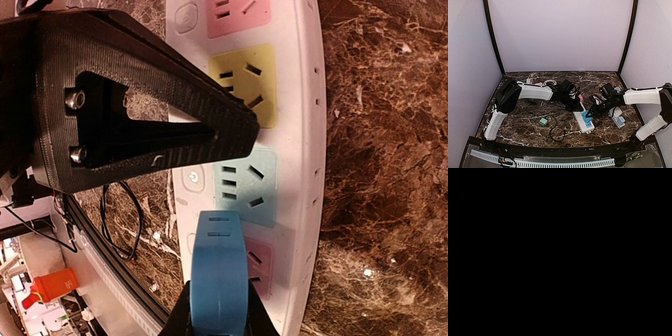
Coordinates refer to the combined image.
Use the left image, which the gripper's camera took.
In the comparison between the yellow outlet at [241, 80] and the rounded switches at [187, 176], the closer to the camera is the yellow outlet.
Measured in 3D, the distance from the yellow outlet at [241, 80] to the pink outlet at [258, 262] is 8.2 cm.
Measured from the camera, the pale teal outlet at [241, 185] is 10.4 cm away.
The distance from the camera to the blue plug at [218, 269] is 7.1 cm.
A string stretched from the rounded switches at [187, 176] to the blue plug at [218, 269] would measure 6.3 cm.
